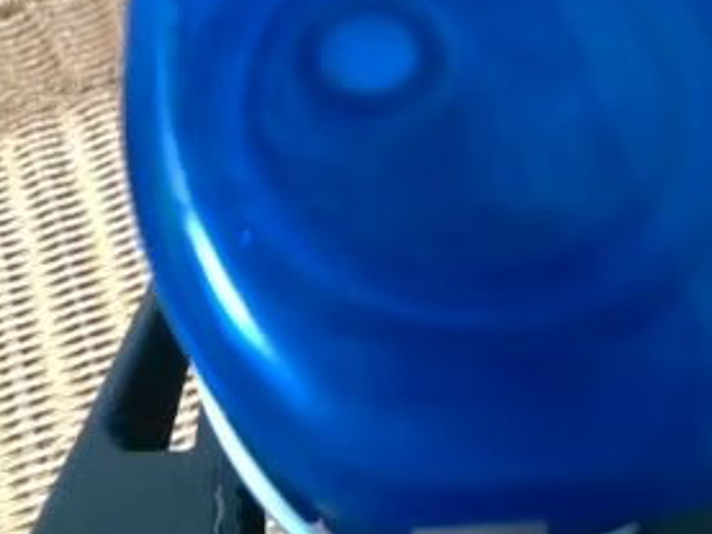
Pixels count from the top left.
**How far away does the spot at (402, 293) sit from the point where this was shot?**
5.6 cm

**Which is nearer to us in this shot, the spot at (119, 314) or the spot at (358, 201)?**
the spot at (358, 201)

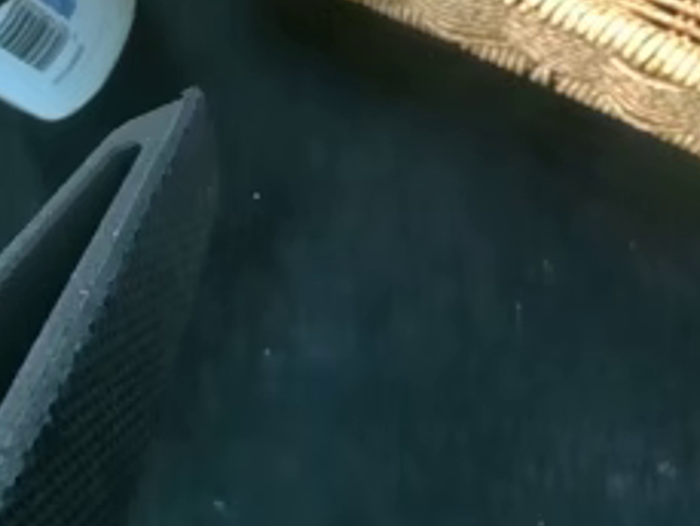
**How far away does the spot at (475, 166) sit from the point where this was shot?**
27.5 cm

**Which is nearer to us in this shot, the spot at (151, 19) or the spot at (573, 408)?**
the spot at (573, 408)

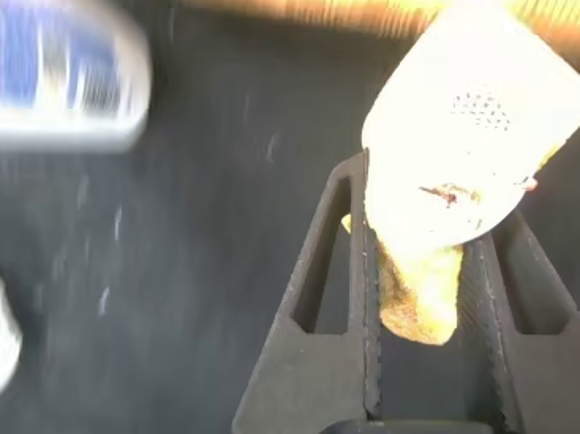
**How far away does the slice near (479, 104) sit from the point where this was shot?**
7.7 cm

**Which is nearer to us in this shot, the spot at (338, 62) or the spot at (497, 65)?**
the spot at (497, 65)

